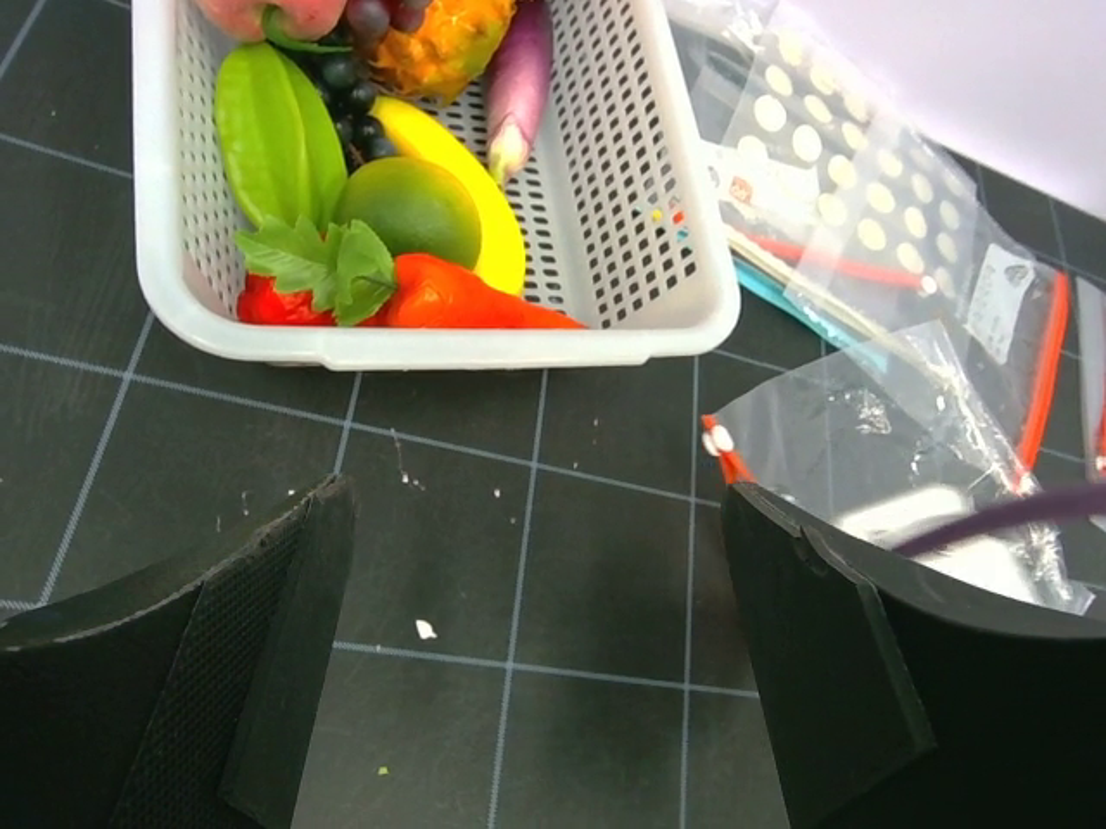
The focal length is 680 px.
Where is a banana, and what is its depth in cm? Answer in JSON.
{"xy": [412, 130], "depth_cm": 37.7}
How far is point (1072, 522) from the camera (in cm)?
54.3
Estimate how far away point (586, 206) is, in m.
0.421
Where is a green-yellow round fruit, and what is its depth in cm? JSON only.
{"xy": [417, 206], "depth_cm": 31.9}
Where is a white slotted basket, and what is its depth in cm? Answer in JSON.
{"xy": [609, 177], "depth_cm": 40.5}
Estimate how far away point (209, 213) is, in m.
0.300
